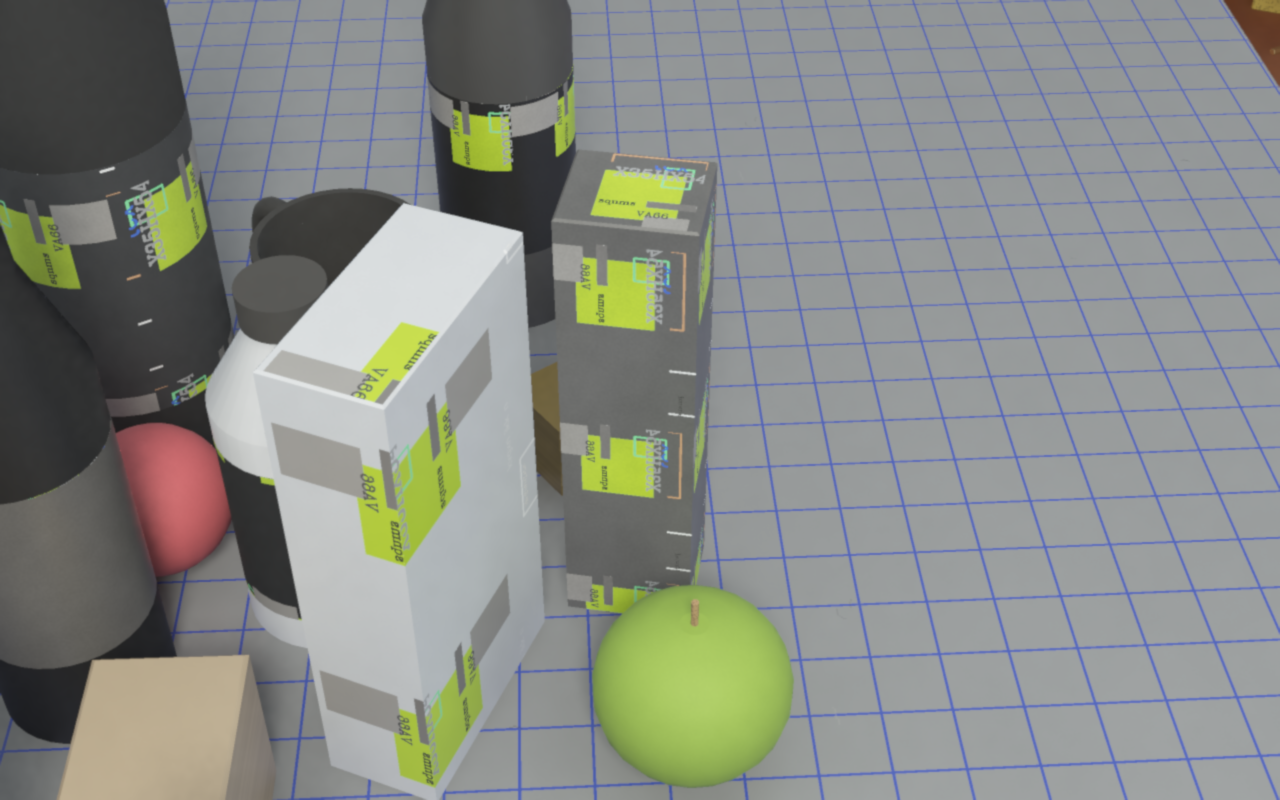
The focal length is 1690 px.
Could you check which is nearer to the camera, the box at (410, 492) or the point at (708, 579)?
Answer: box at (410, 492)
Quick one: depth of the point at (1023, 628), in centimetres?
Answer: 62
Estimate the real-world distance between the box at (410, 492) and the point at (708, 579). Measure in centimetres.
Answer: 19
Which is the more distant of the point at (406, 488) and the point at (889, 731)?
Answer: point at (889, 731)
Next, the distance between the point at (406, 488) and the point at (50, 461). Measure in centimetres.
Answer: 11
